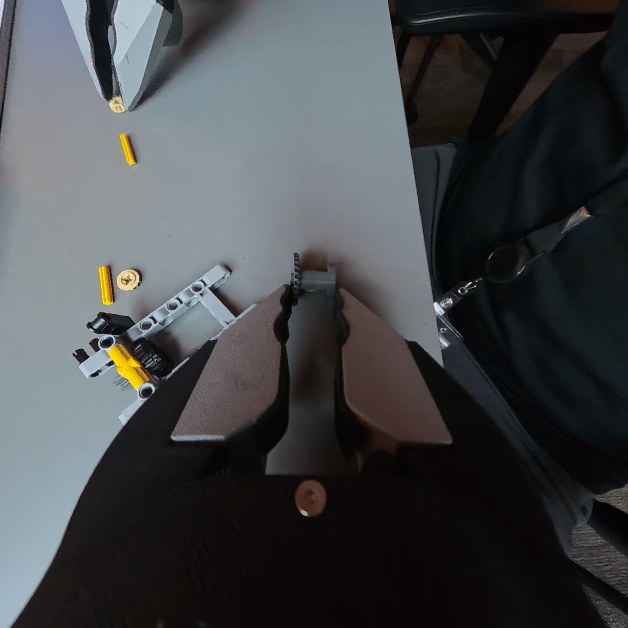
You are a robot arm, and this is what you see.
What depth would a depth sensor at the camera report for the dark gear near (314, 279)? Answer: 13.6 centimetres.
How far does the spot at (78, 102) sit from the dark gear near (314, 279)? Answer: 21.6 centimetres.
Could you check if the spot at (342, 206) is closer to the camera than 7.5 centimetres? Return a boolean. Answer: False
